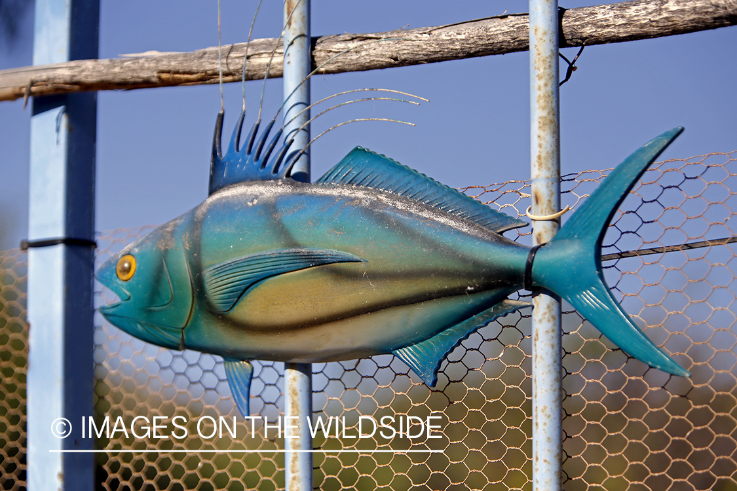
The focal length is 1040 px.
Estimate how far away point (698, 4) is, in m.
1.142
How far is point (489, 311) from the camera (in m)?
1.110
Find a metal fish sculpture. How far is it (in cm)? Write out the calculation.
Pixel: (354, 264)
Opposite edges: (97, 277), (597, 259)
Size in the image = √((597 − 97)² + (277 − 259)²) = 500 px
Physical size ≈ 56.0 cm
Distance from the camera = focal length × physical size / size in the image = 1040 × 56.0 / 500 = 116.5 cm
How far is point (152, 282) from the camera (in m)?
1.222
